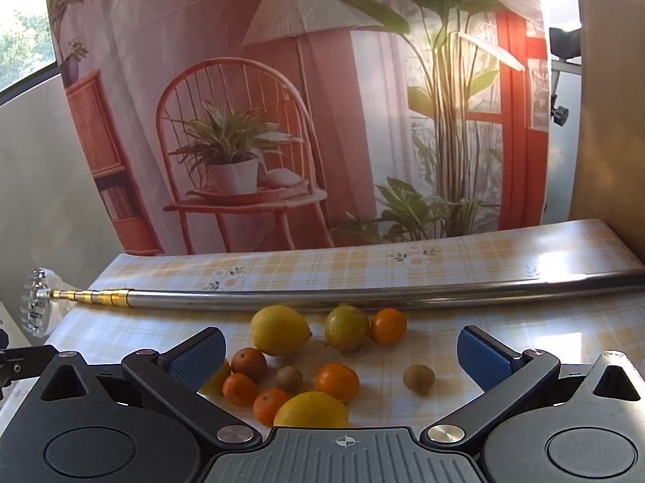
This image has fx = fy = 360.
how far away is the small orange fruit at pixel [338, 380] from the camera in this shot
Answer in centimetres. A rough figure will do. Close to 31 cm.
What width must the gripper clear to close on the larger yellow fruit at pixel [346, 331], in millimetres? Somewhere near 45 mm.
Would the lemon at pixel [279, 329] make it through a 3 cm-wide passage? No.
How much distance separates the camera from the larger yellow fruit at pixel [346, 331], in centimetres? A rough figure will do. I'd say 36 cm.
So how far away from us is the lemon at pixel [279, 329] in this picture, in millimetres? 361 mm or so.
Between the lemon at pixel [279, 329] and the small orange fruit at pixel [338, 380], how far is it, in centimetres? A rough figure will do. Somewhere around 9 cm.
